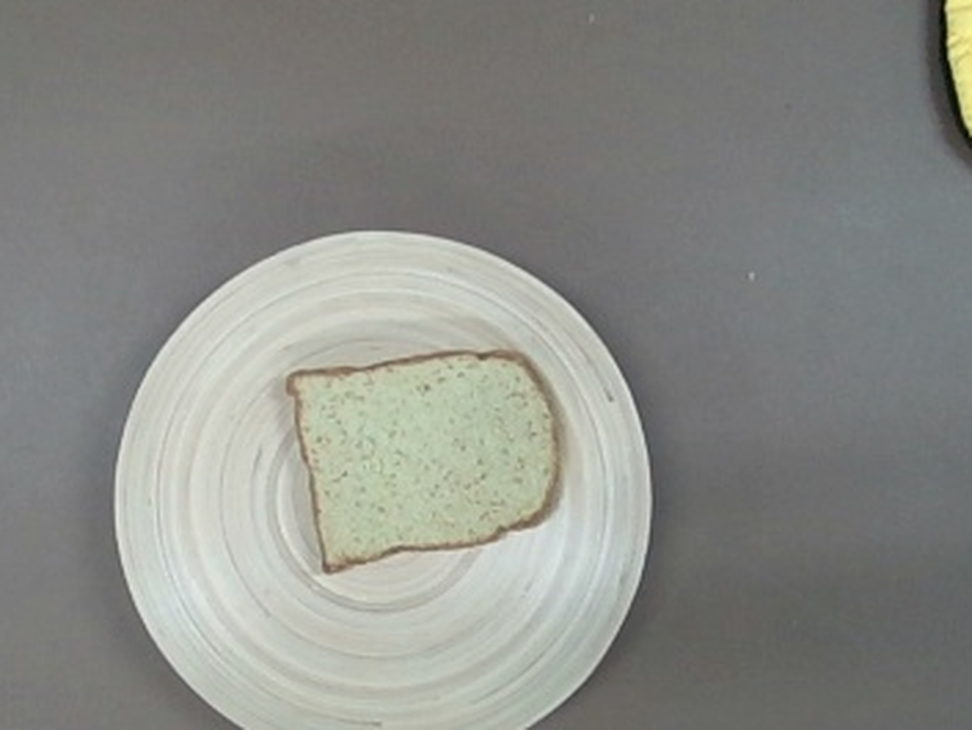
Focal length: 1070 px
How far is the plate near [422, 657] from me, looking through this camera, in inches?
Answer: About 25 inches.
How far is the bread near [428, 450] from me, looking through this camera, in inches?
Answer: About 24 inches.
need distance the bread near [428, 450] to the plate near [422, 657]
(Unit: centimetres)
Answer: Around 12 centimetres, point to point.
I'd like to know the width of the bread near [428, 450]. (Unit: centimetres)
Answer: The bread near [428, 450]: about 14 centimetres.
